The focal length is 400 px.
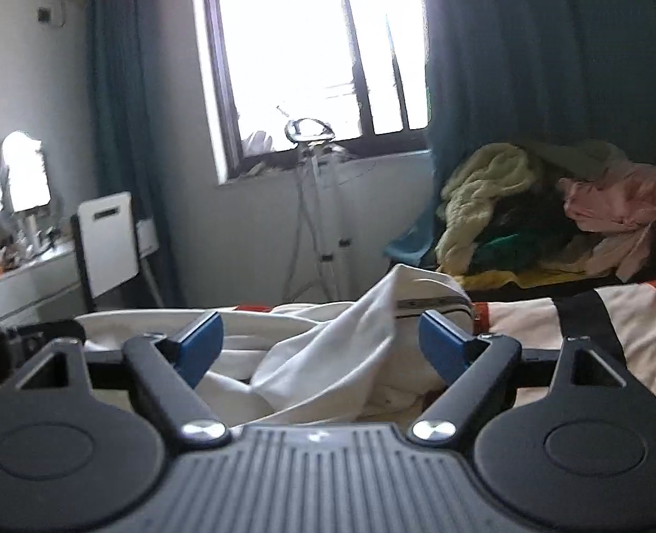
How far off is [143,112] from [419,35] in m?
1.527

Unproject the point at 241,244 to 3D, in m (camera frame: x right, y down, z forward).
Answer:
(-0.460, -0.112, 2.071)

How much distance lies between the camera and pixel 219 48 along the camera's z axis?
188.4cm

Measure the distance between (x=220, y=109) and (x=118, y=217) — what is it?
860 mm

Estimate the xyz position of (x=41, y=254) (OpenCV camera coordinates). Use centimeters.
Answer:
(-131.9, -2.3, 149.0)

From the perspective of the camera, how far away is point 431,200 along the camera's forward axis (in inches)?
64.88

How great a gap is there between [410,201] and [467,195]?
40.8 centimetres

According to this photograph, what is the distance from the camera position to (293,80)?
6.241 feet

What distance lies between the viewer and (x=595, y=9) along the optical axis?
1.219 m

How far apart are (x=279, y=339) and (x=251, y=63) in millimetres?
1802

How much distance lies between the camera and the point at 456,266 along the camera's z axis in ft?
4.384

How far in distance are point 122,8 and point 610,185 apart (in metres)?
2.604

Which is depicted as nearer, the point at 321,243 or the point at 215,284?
the point at 321,243

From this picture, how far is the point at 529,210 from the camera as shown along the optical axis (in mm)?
1250

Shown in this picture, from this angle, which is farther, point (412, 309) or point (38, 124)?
point (38, 124)

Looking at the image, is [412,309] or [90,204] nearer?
[412,309]

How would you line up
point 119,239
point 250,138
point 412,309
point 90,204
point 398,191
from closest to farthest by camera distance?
point 412,309 → point 90,204 → point 119,239 → point 398,191 → point 250,138

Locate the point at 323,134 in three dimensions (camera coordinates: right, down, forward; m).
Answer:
(-0.019, -0.587, 1.707)

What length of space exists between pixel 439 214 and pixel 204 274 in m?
1.310

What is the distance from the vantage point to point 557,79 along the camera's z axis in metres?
1.392

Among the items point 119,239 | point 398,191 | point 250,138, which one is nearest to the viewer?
point 119,239

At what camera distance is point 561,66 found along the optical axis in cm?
136.6

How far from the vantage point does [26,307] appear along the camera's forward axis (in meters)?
1.202
